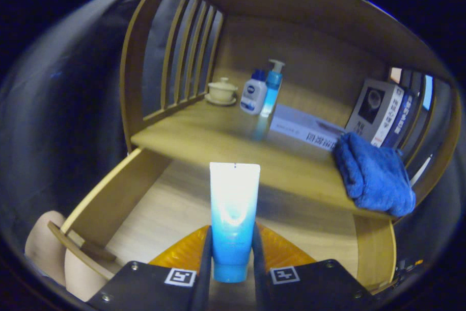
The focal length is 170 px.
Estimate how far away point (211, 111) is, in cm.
38.3
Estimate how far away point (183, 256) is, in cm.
8.8
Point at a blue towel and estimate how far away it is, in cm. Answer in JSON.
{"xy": [374, 176], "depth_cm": 18.3}
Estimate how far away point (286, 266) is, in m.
0.07
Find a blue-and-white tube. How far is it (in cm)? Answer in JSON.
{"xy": [233, 214], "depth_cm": 11.8}
